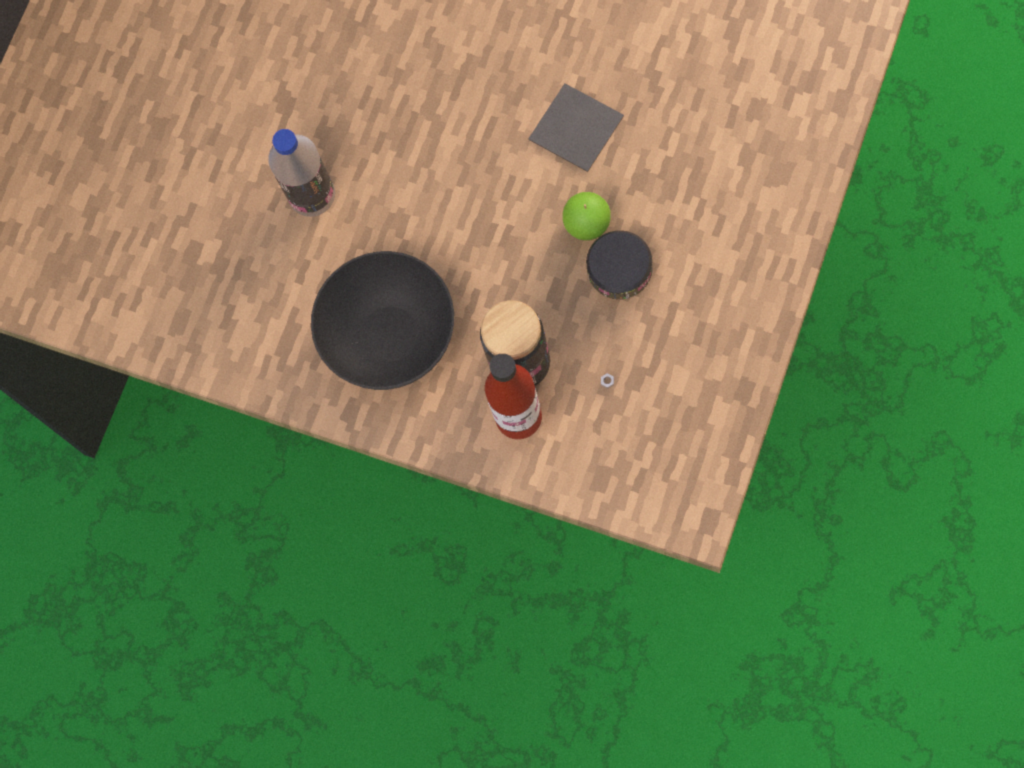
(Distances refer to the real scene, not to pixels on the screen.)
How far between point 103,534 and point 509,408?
133.0cm

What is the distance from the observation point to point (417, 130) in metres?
2.50

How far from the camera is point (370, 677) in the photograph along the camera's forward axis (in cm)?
321.4

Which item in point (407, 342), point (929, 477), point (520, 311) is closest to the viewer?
point (520, 311)

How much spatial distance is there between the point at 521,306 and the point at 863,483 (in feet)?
3.83

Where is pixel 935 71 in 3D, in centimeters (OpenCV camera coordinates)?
(78.0, -57.6, 343.2)

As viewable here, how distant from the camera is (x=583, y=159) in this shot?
8.092 ft

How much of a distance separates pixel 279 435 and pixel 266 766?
58.4 centimetres

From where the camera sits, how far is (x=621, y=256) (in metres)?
2.39

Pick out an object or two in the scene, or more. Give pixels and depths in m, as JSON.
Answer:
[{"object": "bottle", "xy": [301, 173], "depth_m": 2.355}]

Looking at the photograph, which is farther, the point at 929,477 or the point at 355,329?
the point at 929,477

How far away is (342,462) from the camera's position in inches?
130.86

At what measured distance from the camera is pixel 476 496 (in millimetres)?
3286

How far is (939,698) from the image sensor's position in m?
3.12

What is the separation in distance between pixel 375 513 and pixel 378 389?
38.44 inches

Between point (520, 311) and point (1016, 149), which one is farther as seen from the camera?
point (1016, 149)

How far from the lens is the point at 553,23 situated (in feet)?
8.30

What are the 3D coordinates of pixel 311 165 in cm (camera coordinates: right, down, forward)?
(-25.4, -27.6, 235.8)
